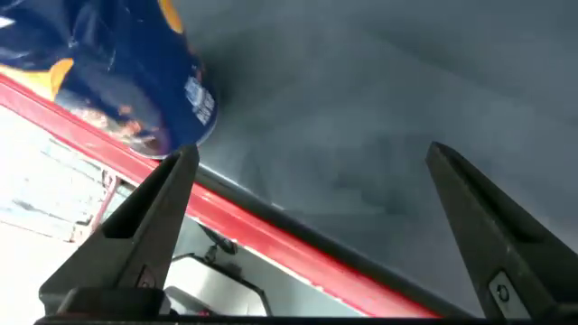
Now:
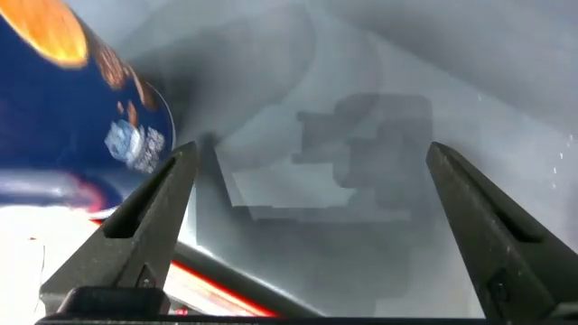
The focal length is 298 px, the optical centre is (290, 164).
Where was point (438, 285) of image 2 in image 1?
[422, 218]
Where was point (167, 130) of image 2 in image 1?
[215, 98]
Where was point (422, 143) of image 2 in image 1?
[409, 110]
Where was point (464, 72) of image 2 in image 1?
[445, 58]
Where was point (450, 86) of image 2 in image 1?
[433, 68]
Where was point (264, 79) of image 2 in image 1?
[286, 63]
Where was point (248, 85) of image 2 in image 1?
[274, 67]
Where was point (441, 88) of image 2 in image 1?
[426, 69]
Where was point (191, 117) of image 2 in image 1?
[231, 90]
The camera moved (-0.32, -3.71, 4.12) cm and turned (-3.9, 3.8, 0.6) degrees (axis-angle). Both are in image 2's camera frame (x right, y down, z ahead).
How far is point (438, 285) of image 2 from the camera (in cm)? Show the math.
Same point in image 1: (422, 218)
Lens distortion: small
Without the rotation = (422, 218) rotated by (3.9, -3.8, -0.6) degrees = (398, 195)
Parallax in y = 195 - 285 = -90 px
Pixels from centre = 195 - 164 = 31 px
Depth = (focal length * move down - pixels from centre * move ahead) / parallax = (298 * (-3.71) - 31 * 4.12) / (-90) = (-1105.58 - 127.72) / (-90) = -1233.3 / (-90) = 13.7 cm
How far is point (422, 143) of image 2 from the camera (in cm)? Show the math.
Same point in image 1: (409, 110)
Lens distortion: small
Without the rotation = (409, 110) rotated by (3.9, -3.8, -0.6) degrees = (388, 89)
Parallax in y = 89 - 143 = -54 px
Pixels from centre = 89 - 164 = -75 px
Depth = (focal length * move down - pixels from centre * move ahead) / parallax = (298 * (-3.71) - (-75) * 4.12) / (-54) = (-1105.58 - (-309)) / (-54) = -796.58 / (-54) = 14.8 cm
